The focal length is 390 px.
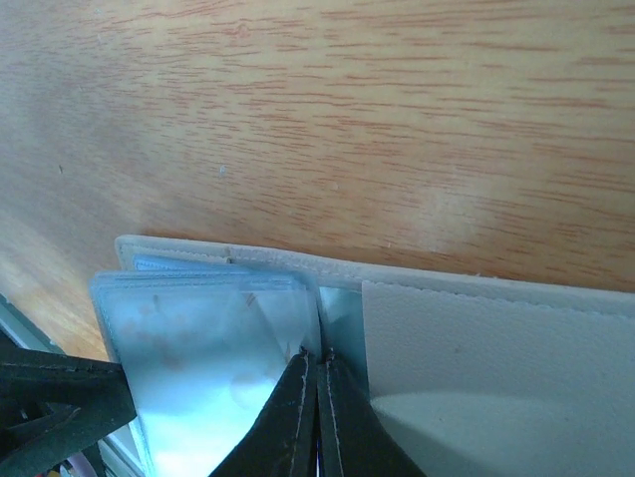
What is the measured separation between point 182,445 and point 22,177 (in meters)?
0.161

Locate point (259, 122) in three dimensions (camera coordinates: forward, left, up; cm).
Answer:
(8.7, 1.3, 2.6)

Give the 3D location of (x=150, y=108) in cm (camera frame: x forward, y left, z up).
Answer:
(11.1, 4.8, 3.7)

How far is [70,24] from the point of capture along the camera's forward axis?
123 millimetres

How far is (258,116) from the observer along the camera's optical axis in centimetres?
8.7

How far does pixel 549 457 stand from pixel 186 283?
0.269 ft

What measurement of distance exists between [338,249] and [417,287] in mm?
19

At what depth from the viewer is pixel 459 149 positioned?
63 millimetres

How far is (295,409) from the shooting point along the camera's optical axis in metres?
0.067

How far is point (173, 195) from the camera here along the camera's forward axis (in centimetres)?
11.6

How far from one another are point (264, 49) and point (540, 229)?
6.2cm

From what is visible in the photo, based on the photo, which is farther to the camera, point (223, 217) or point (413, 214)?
point (223, 217)

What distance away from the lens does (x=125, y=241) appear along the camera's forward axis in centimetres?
14.2

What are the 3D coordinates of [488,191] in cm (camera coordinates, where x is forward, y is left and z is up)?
(6.3, -2.7, 0.8)

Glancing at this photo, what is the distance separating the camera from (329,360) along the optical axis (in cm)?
8.8

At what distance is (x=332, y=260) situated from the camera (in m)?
0.086

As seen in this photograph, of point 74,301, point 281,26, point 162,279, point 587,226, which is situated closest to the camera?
point 587,226

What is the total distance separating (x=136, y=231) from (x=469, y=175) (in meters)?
0.115

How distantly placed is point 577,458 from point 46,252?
0.234 m

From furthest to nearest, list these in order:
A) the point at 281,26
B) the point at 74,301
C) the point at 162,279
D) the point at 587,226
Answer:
the point at 74,301 > the point at 162,279 > the point at 281,26 > the point at 587,226

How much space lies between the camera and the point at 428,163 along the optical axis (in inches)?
2.65

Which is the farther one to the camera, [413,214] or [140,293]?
[140,293]

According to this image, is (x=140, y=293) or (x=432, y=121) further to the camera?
(x=140, y=293)
